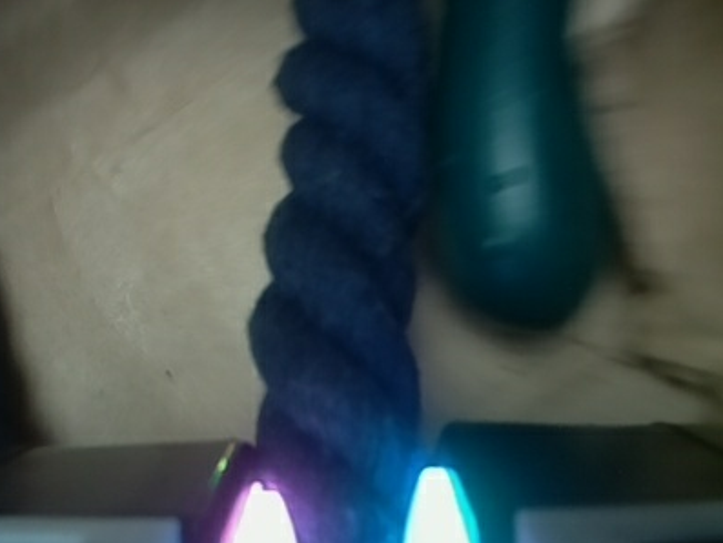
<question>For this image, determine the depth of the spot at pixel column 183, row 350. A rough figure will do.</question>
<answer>4 inches</answer>
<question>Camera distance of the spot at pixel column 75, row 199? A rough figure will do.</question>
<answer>4 inches</answer>
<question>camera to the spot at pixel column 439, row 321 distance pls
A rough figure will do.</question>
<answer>4 inches</answer>
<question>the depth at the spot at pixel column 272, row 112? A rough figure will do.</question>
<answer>4 inches</answer>
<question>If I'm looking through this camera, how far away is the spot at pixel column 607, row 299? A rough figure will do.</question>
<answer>4 inches</answer>
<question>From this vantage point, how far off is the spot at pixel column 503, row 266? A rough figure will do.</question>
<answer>3 inches</answer>
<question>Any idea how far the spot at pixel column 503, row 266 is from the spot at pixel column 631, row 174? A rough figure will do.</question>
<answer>1 inch</answer>
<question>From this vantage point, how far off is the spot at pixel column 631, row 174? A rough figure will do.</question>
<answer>4 inches</answer>
